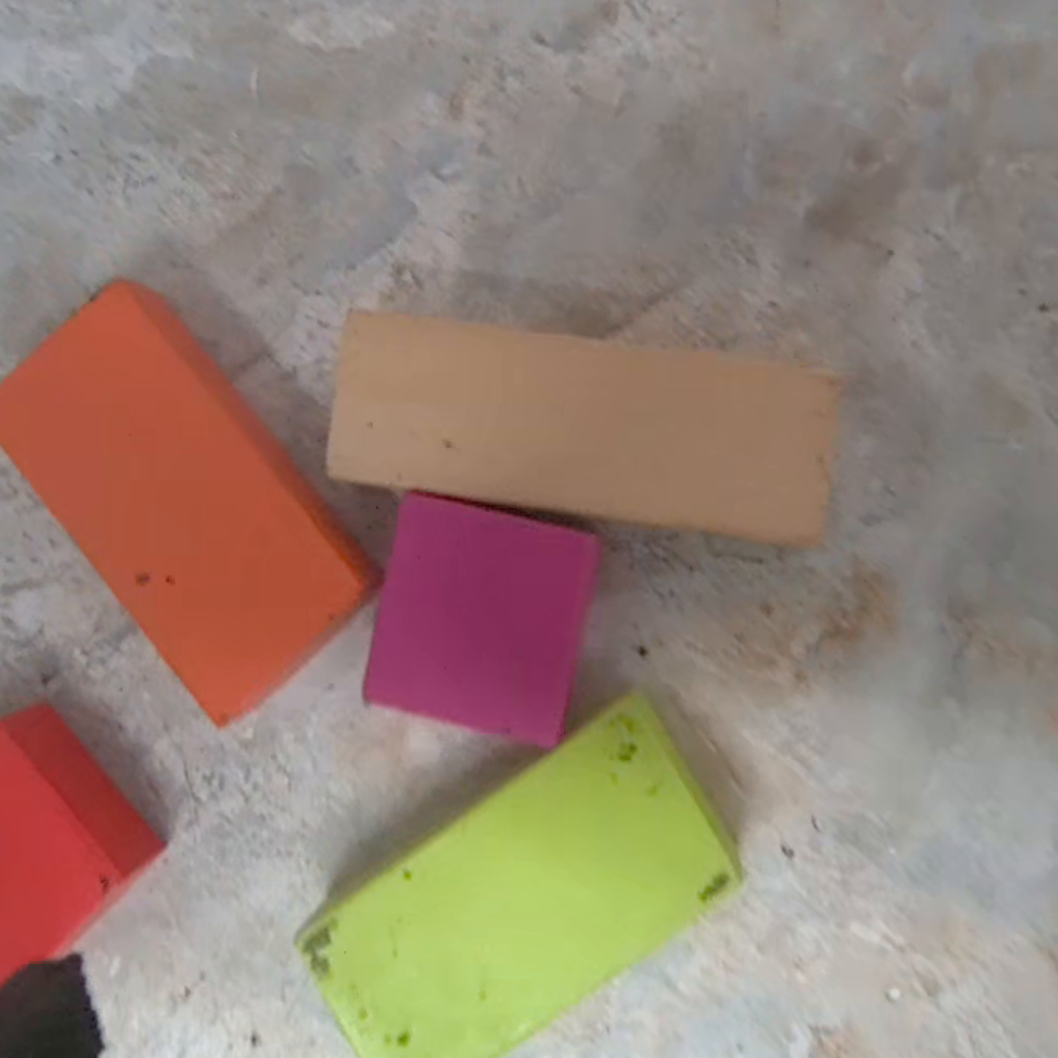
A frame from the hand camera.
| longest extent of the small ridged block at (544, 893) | 2.4in |
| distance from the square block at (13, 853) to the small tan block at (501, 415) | 3.7in |
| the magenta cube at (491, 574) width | 1.2in |
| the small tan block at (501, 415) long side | 2.9in |
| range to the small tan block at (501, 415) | 6.3in |
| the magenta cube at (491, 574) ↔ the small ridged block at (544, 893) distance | 1.7in |
